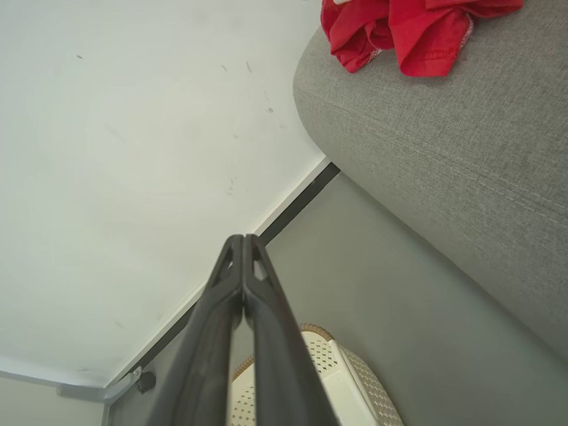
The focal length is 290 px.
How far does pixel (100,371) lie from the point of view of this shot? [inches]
The camera is 34.5 inches from pixel (100,371).
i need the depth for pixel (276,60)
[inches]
Around 22.7 inches.
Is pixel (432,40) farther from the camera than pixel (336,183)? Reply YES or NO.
NO.
